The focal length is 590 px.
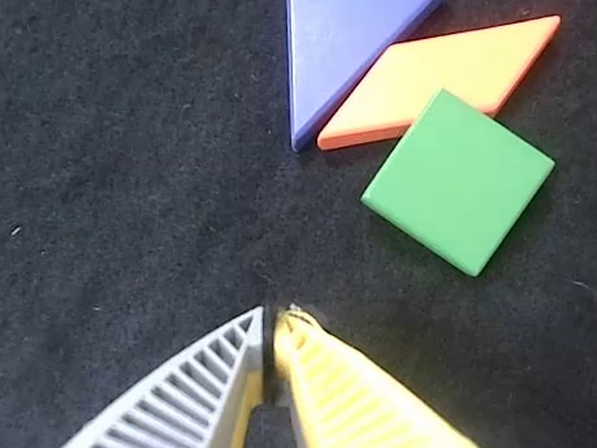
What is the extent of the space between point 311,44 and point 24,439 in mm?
130

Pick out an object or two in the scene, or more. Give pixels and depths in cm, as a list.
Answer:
- purple triangle (338, 43): 16.3 cm

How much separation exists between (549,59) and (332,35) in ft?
0.200

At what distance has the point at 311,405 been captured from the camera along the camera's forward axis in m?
0.105

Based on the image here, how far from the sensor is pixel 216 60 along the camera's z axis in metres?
0.175

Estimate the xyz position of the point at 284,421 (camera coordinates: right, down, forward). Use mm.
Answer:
(-4, 49, 148)

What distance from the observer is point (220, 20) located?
17.8 centimetres

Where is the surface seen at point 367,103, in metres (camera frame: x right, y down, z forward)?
(0.018, -0.032, 0.159)

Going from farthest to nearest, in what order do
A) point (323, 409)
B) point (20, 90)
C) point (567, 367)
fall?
point (20, 90)
point (567, 367)
point (323, 409)

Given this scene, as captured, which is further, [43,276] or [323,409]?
[43,276]

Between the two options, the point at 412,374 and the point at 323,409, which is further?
the point at 412,374

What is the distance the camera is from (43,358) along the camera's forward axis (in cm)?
15.9

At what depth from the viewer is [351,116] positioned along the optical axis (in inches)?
6.23

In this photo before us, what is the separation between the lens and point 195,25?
7.02 inches

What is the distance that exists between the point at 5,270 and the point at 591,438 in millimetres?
159

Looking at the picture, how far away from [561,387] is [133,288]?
113 millimetres

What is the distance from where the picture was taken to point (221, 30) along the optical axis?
177 mm

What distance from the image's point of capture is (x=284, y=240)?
0.161m
